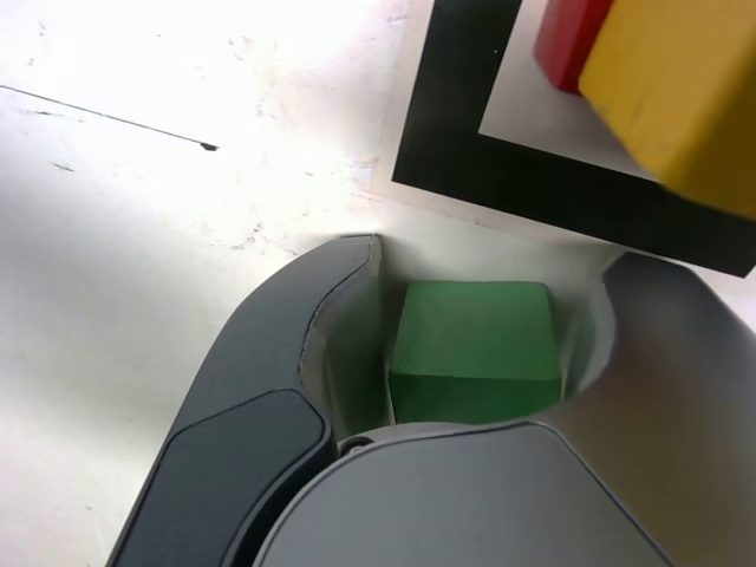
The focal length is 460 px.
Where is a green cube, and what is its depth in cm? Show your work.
Location: (476, 359)
Edge pixels: (395, 351), (557, 353)
Size in pixels = √((557 - 395)² + (353 - 351)²) = 162 px
True size ≈ 3.9 cm
Distance from the camera = focal length × true size / size in pixels = 460 × 3.9 / 162 = 11.1 cm
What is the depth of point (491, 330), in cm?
11.8
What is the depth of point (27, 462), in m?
0.267
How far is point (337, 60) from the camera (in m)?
0.111
